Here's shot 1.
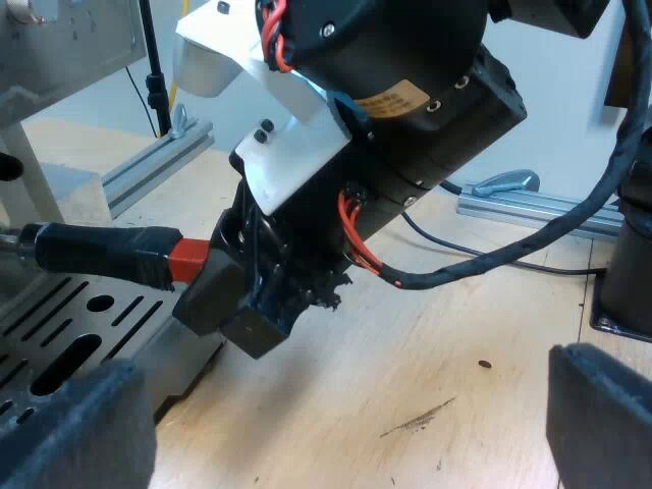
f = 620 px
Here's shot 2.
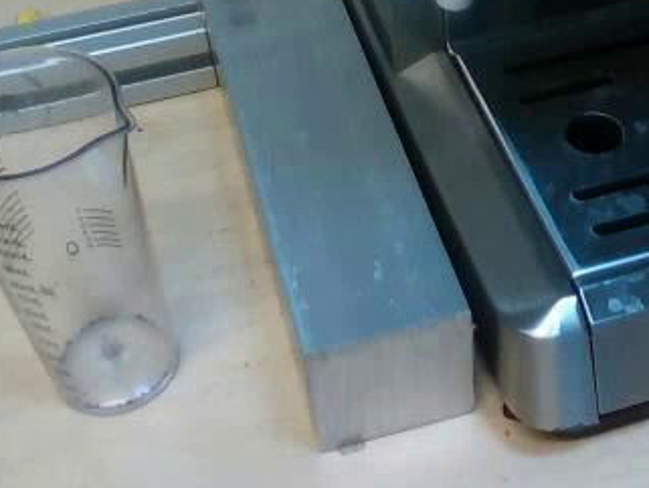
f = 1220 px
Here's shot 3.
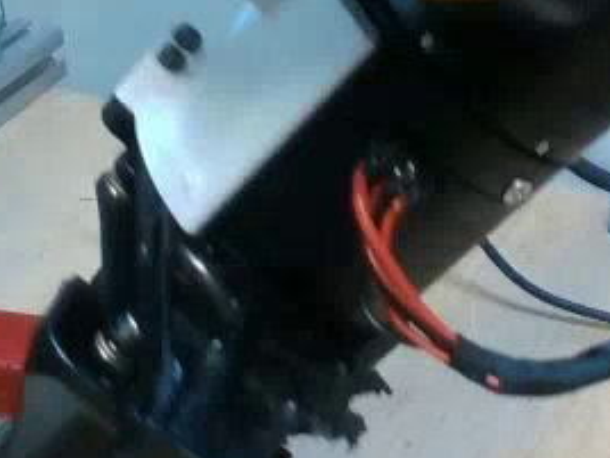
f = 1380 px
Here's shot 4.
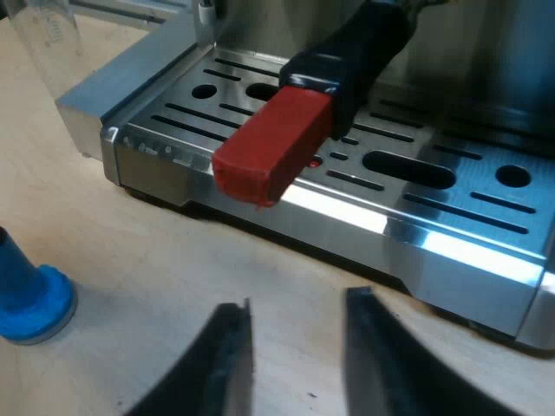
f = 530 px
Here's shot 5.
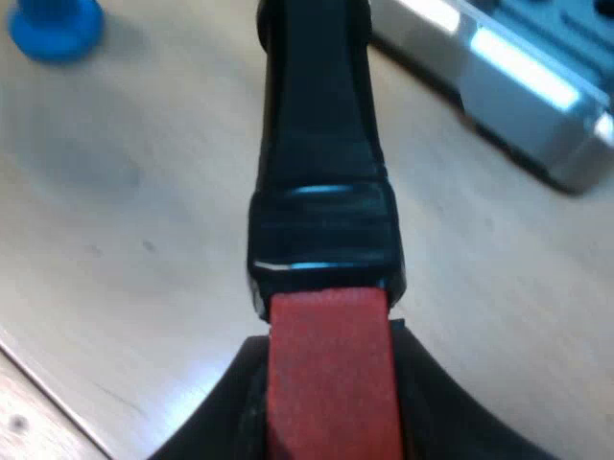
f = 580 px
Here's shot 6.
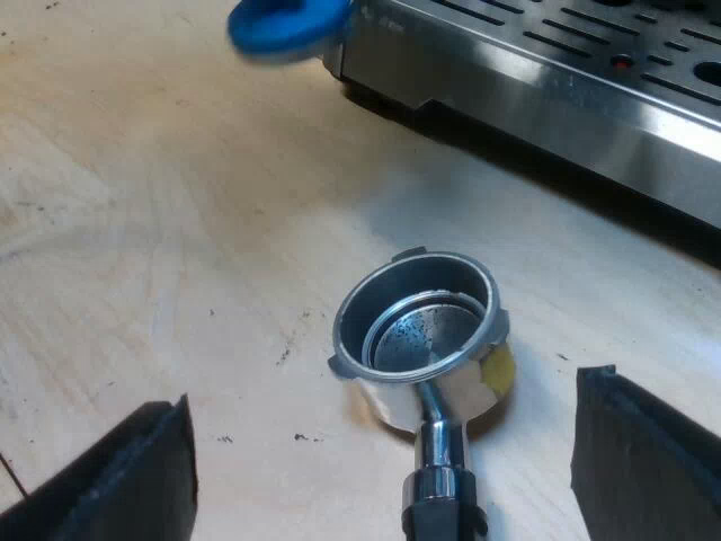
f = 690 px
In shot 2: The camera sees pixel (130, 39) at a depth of 48.1 centimeters.
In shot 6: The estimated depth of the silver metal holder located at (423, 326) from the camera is 25.5 centimeters.
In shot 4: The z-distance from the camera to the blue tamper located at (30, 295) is 31.3 centimeters.
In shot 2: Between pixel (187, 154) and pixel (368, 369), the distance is 15.3 centimeters.
